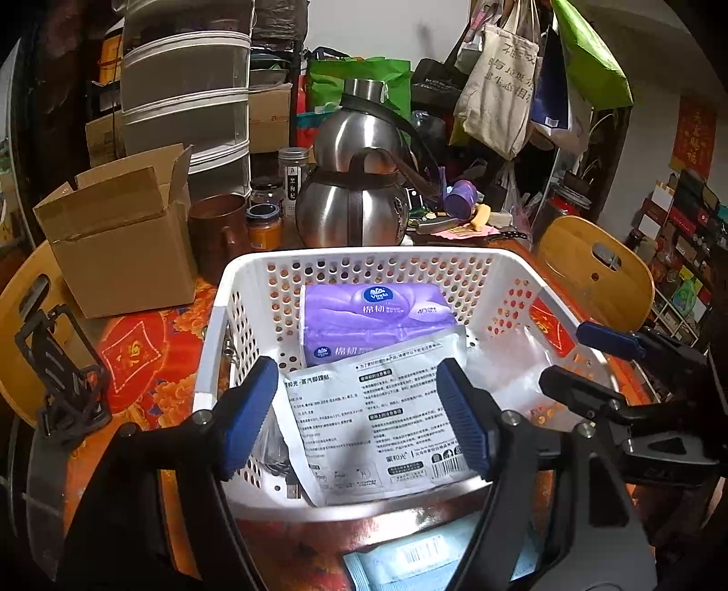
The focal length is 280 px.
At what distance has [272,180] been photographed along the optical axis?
17.38 inches

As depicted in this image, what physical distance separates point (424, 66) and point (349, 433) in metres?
1.415

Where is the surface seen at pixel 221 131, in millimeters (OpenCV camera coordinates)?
(-212, -246, 353)

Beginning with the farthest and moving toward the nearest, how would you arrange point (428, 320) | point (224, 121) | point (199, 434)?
point (224, 121)
point (428, 320)
point (199, 434)

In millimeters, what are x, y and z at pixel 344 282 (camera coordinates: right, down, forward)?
(-12, -5, 270)

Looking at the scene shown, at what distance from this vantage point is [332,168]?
0.326 metres

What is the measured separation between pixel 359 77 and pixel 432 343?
949 mm

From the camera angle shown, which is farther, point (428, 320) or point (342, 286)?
point (342, 286)

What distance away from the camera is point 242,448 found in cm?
7.2

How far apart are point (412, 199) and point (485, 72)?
0.489 meters

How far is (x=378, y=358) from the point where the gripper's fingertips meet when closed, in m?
0.062

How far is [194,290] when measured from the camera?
34.2 centimetres

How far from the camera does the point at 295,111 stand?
740 mm

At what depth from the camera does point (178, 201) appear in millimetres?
285

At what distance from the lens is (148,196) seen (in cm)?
22.6

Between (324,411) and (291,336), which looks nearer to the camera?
(324,411)

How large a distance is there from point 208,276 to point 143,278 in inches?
4.06

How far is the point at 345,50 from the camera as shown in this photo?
0.886 metres

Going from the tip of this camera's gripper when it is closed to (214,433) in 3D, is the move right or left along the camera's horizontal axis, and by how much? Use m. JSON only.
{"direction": "left", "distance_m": 0.041}

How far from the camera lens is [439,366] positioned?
0.112 metres

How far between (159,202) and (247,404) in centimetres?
26.7

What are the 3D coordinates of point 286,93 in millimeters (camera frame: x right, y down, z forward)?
(-206, -573, 661)

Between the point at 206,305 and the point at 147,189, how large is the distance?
17.8cm

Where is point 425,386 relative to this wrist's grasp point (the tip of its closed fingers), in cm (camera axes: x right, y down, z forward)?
(4.6, 3.1, 4.5)

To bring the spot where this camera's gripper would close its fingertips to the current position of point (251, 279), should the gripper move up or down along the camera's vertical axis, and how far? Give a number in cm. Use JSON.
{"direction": "up", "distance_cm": 4.2}

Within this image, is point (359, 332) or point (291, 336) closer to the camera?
point (359, 332)

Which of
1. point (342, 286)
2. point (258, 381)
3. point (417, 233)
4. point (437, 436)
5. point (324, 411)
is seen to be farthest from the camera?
point (417, 233)
